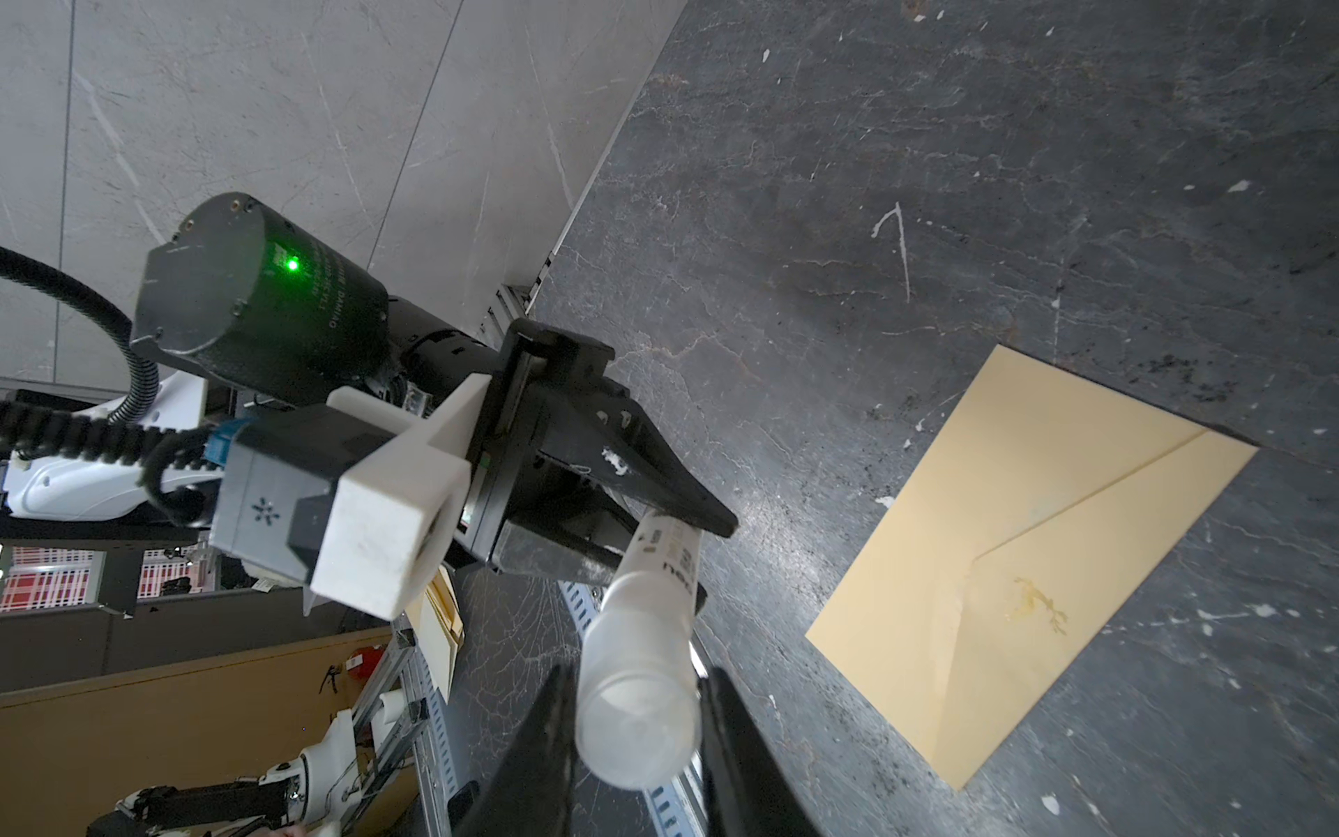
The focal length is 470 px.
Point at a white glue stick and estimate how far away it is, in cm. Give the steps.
Pixel: (639, 716)
Opposite edges: (583, 650), (690, 650)
Apparent size = 690 - 583 = 107 px
True size ≈ 2.2 cm
Depth = focal length × true size / apparent size = 470 × 2.2 / 107 = 9.7 cm
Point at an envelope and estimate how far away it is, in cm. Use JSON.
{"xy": [1062, 483], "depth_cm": 25.4}
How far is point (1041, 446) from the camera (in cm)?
26.2
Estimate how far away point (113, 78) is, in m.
0.411
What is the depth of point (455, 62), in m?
0.514
